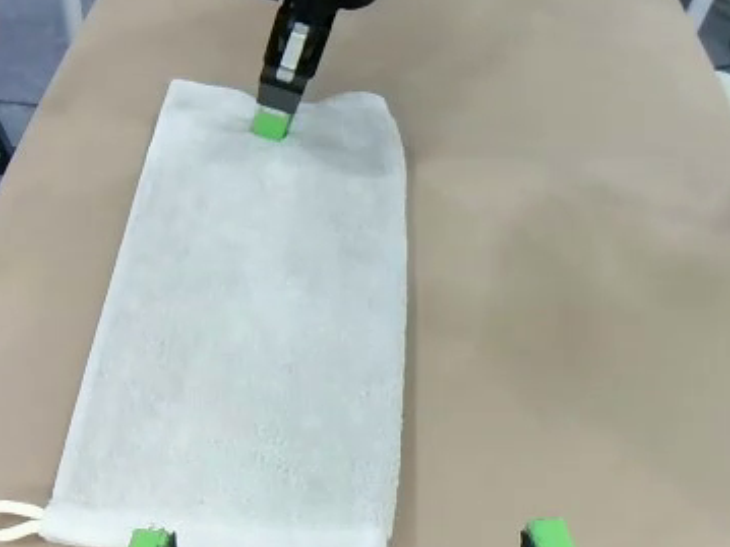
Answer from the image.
Which is nearer to us in this shot, pixel x=147, y=383 or pixel x=562, y=47?
(A) pixel x=562, y=47 (B) pixel x=147, y=383
B
What's the distance from my viewpoint to pixel x=155, y=131?
(A) 0.516m (B) 0.328m
A
Estimate the camera's range to pixel x=184, y=234.
(A) 0.199m (B) 0.132m (C) 0.456m (D) 0.302m
C
What's the camera's distance to pixel x=59, y=362?
(A) 1.532m (B) 0.775m (C) 0.392m
C
Quick one: depth of pixel x=659, y=277?
(A) 0.490m (B) 0.829m (C) 0.171m (D) 0.290m
A
Give me the range from the camera to pixel x=572, y=472.
(A) 0.116m (B) 0.213m (C) 0.390m
C
Based on this photo, what's the distance between pixel x=562, y=47 and pixel x=155, y=131?
(A) 0.263m (B) 0.375m
B
Find the distance between pixel x=147, y=383 and pixel x=184, y=234.
(A) 0.018m (B) 0.059m (C) 0.032m (D) 0.107m
D
